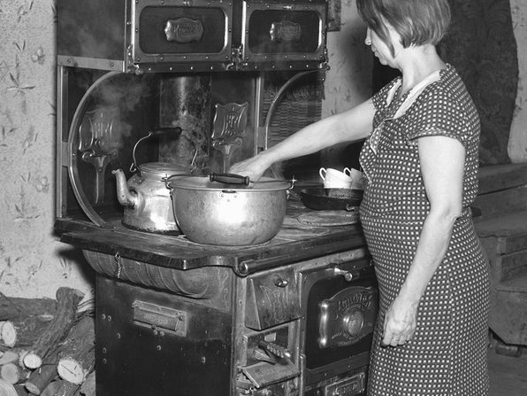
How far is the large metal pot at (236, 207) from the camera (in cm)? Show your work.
Edge pixels: (173, 209), (286, 213)
True size ≈ 32.5 cm
Apparent size = √((286 - 173)² + (213 - 209)²) = 113 px
Focal length ≈ 1010 px
Distance = focal length · true size / apparent size = 1010 · 32.5 / 113 = 290.5 cm
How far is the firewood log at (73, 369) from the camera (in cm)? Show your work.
Edge pixels: (57, 366), (94, 366)
True size ≈ 12.6 cm
Apparent size = 94 - 57 = 37 px
Distance = focal length · true size / apparent size = 1010 · 12.6 / 37 = 343.9 cm
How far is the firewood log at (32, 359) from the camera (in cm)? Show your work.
Edge pixels: (19, 361), (42, 361)
True size ≈ 7.7 cm
Apparent size = 42 - 19 = 23 px
Distance = focal length · true size / apparent size = 1010 · 7.7 / 23 = 338.1 cm
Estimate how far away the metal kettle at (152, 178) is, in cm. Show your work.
Edge pixels: (159, 127), (159, 233)
True size ≈ 32.4 cm
Apparent size = 233 - 127 = 106 px
Distance = focal length · true size / apparent size = 1010 · 32.4 / 106 = 308.7 cm
